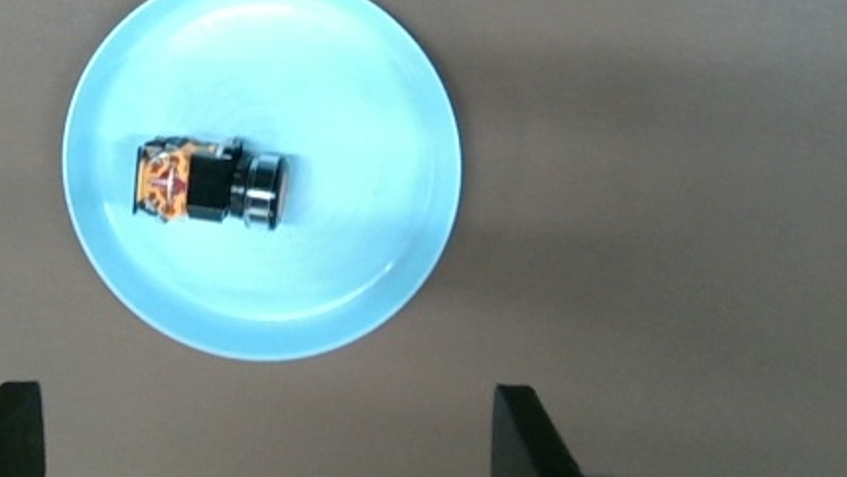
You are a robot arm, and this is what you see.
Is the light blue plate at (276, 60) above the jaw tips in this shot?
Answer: Yes.
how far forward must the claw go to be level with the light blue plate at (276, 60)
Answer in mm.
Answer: Around 202 millimetres.
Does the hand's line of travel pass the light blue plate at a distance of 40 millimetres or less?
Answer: No.
